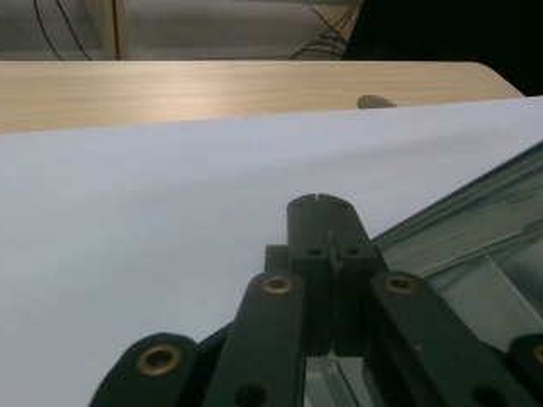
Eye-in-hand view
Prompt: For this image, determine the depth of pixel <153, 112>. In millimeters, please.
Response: Its depth is about 272 mm.

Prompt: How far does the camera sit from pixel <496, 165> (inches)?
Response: It's 11.9 in away.

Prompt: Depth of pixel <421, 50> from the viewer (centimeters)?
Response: 115.0 cm, roughly.

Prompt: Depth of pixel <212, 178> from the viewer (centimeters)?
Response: I'd estimate 21.6 cm.

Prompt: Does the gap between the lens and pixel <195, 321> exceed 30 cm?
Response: nope

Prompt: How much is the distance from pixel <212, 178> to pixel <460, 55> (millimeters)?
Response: Estimated: 1080 mm.

